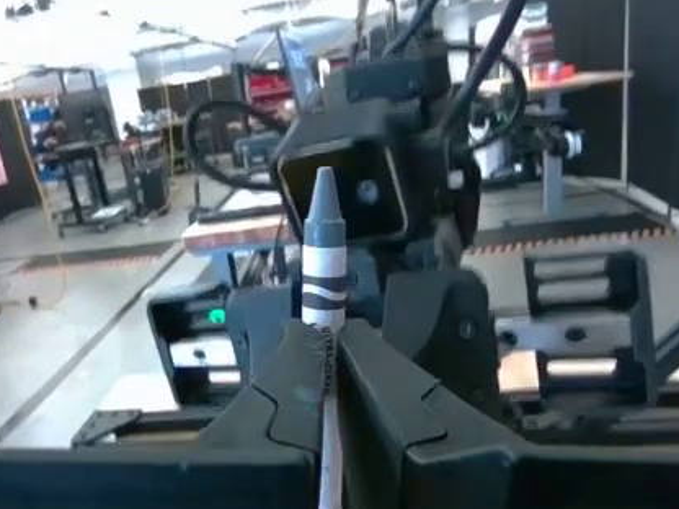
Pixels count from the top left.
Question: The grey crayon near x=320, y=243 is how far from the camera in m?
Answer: 0.1 metres.

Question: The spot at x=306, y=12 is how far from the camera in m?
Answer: 5.2 metres.

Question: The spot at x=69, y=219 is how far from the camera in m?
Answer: 5.7 metres.

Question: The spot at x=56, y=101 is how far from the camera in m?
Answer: 4.9 metres.

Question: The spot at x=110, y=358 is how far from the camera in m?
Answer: 2.7 metres.

